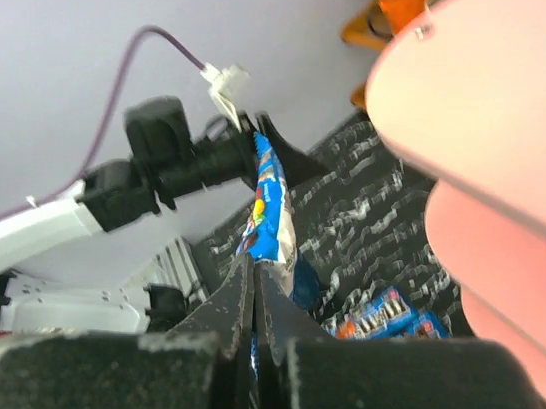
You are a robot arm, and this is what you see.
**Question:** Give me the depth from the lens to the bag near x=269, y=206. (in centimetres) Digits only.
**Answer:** 17.8

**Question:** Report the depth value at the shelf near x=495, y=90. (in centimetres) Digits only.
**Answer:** 22.2

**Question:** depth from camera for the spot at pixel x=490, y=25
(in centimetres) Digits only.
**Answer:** 25.8

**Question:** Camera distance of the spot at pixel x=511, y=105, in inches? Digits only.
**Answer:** 8.3

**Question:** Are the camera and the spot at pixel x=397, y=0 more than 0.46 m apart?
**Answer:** Yes.

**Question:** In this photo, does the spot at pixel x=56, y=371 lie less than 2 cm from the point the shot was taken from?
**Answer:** No.

